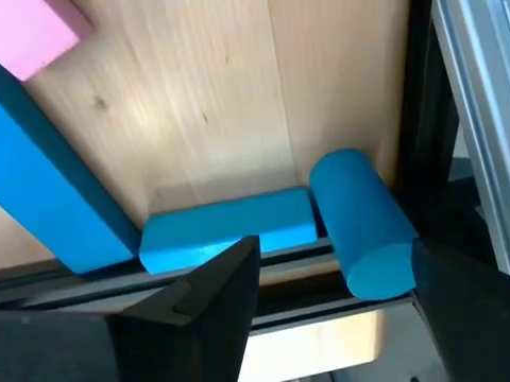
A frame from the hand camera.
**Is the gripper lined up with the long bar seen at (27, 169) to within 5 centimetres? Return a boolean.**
False

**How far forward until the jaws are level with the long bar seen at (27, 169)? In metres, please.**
About 0.023 metres along the axis.

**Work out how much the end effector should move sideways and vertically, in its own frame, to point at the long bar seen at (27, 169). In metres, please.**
It's 0.109 metres to the left and 0.022 metres up.

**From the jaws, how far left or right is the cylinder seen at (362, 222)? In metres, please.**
From here, 0.014 metres to the right.

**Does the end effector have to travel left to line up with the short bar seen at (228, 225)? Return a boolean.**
True

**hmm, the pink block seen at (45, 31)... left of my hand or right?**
Hmm, left.

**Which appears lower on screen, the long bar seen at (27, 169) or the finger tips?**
The finger tips are lower in the shot.

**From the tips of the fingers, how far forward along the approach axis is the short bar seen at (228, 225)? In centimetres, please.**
4.5 centimetres or so.

